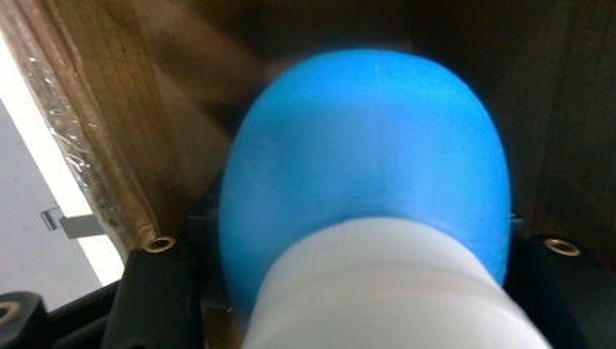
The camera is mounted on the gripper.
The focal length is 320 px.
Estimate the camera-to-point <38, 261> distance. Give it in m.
Roughly 1.103 m.
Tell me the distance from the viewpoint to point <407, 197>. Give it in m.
Roughly 0.073 m.
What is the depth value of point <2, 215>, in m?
Roughly 1.024 m.
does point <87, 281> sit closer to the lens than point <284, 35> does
Nope.
